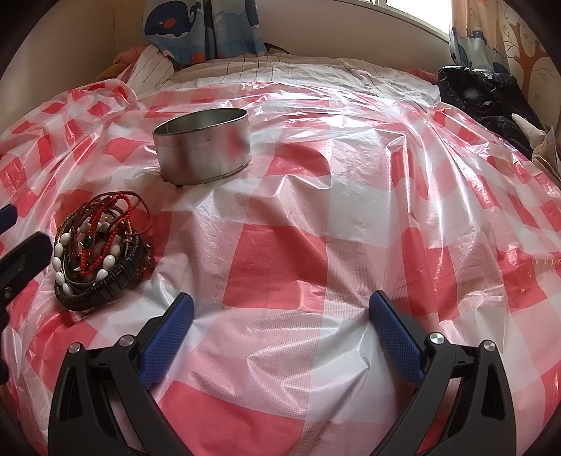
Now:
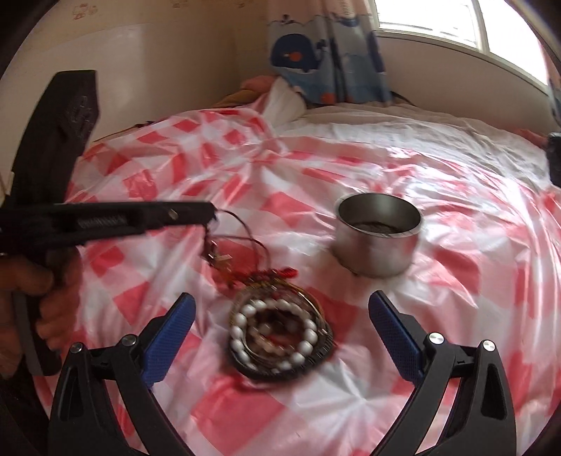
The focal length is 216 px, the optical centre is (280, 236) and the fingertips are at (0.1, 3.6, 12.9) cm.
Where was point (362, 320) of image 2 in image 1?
[177, 223]
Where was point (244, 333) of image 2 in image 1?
[64, 263]
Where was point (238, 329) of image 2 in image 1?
[57, 259]
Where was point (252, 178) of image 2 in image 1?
[101, 136]
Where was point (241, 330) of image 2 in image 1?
[59, 260]
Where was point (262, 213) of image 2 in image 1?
[98, 158]
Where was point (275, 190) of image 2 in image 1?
[115, 137]
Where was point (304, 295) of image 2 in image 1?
[118, 213]
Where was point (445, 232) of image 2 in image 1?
[290, 132]
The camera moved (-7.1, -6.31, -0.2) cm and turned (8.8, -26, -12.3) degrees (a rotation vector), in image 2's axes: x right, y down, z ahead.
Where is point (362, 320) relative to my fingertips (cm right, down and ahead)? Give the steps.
Same point in image 1: (177, 223)
Lens distortion: too large to triangulate
Depth ≈ 16.1 cm
Right of the camera ≈ 6.8 cm
Down from the camera ≈ 7.0 cm
From the fingertips = (right, down, depth) − fingertips = (6.8, 7.0, 16.1) − (0.1, 3.6, 12.9) = (6.7, 3.4, 3.2) cm
Is that point where the fingertips would close? no
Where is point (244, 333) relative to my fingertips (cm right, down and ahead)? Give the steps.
Same point in image 1: (64, 263)
Lens distortion: too large to triangulate
Depth ≈ 15.0 cm
Right of the camera ≈ -2.7 cm
Down from the camera ≈ 7.4 cm
From the fingertips = (right, down, depth) − fingertips = (-2.7, 7.4, 15.0) − (0.1, 3.6, 12.9) = (-2.8, 3.8, 2.1) cm
Is that point where the fingertips would close? no
